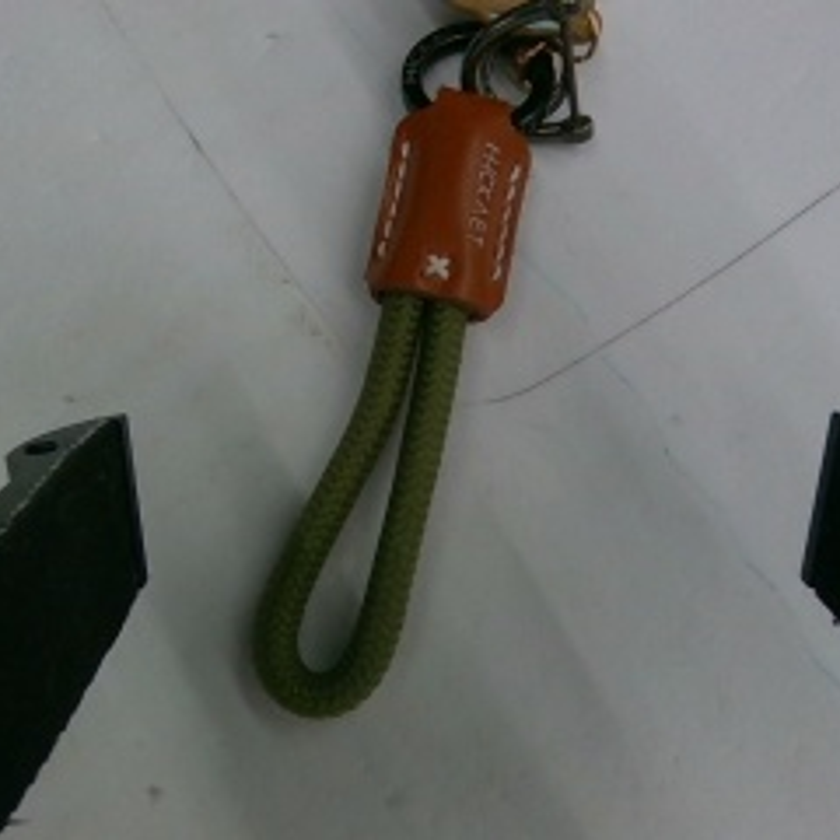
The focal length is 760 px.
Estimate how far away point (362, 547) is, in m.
0.13
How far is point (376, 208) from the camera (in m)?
0.14
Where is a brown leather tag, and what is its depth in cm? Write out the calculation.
Location: (460, 155)
Endpoints: (387, 189), (517, 215)
Span in the image = √((517 − 387)² + (215 − 189)²) = 133 px
Physical span ≈ 2.2 cm
Distance from the camera = focal length × physical span ÷ span in the image = 760 × 2.2 ÷ 133 = 12.6 cm
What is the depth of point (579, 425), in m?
0.13
